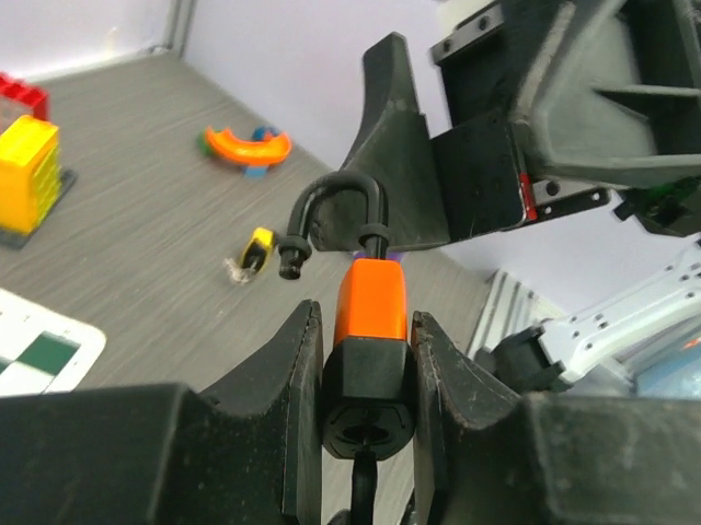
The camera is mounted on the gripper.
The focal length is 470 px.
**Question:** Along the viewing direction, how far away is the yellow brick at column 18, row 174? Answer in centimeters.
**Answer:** 45.3

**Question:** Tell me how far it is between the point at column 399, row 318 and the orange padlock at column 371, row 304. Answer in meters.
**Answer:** 0.008

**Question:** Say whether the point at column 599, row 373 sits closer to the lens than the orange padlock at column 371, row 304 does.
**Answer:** No

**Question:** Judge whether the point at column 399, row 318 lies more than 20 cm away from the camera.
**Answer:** No

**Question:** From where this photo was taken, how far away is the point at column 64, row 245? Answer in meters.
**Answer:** 0.530

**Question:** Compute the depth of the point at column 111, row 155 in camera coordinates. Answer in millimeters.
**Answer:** 643

